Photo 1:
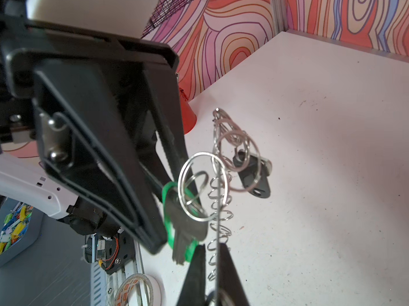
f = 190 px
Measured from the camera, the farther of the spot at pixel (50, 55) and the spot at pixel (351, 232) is the spot at pixel (351, 232).
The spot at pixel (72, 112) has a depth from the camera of 8 centimeters.
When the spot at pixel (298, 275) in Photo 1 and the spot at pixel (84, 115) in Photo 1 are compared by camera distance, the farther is the spot at pixel (298, 275) in Photo 1.
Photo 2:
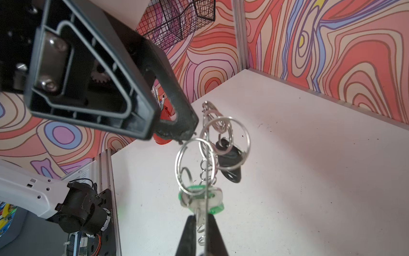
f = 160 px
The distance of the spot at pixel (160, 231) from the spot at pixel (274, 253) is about 26 centimeters.
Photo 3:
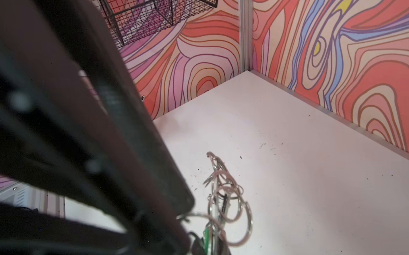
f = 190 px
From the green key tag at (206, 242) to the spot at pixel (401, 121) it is 57 centimeters.
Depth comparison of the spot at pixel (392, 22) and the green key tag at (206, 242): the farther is the spot at pixel (392, 22).
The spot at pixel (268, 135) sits 53 centimeters from the camera.
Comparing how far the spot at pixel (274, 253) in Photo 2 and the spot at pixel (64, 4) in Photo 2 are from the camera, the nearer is the spot at pixel (64, 4) in Photo 2.
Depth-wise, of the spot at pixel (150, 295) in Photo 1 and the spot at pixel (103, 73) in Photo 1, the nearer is the spot at pixel (103, 73) in Photo 1.
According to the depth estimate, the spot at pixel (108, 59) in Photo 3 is 7 centimeters from the camera.
